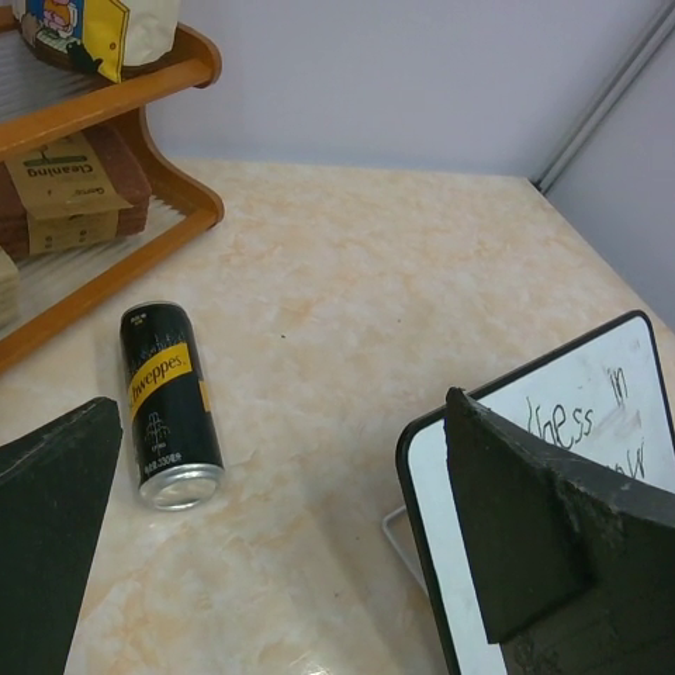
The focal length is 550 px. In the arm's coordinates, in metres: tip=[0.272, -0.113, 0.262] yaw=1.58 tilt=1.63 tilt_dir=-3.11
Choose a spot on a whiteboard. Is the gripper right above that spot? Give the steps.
Whiteboard: at (594, 397)
Going straight down, the gripper lands at: (161, 649)
Offset right in the image ~ 0.269 m
Offset up in the image ~ 0.155 m
Image right, in the arm's axes = (cos(yaw), sin(yaw)) = (cos(1.58), sin(1.58)) = (-0.009, 1.000)
Image up, in the arm's axes = (-sin(yaw), cos(yaw)) = (-1.000, -0.009)
Move = offset right * image right + offset up * image up = 0.269 * (-0.009, 1.000) + 0.155 * (-1.000, -0.009) = (-0.157, 0.268) m
Goal = tip + move = (0.272, -0.113) + (-0.157, 0.268) = (0.115, 0.155) m
Length of the move = sqrt((-0.157)**2 + 0.268**2) = 0.311 m
Lined up (within 0.02 m)? 0.311 >= 0.02, so no
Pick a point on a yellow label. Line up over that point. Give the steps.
Yellow label: at (172, 362)
Going straight down, the gripper lands at: (161, 649)
Offset right in the image ~ -0.026 m
Offset up in the image ~ 0.166 m
Image right, in the arm's axes = (cos(yaw), sin(yaw)) = (cos(1.58), sin(1.58)) = (-0.009, 1.000)
Image up, in the arm's axes = (-sin(yaw), cos(yaw)) = (-1.000, -0.009)
Move = offset right * image right + offset up * image up = -0.026 * (-0.009, 1.000) + 0.166 * (-1.000, -0.009) = (-0.166, -0.027) m
Goal = tip + move = (0.272, -0.113) + (-0.166, -0.027) = (0.106, -0.140) m
Length of the move = sqrt((-0.166)**2 + (-0.027)**2) = 0.168 m
Already lined up (within 0.02 m)? 0.168 >= 0.02, so no
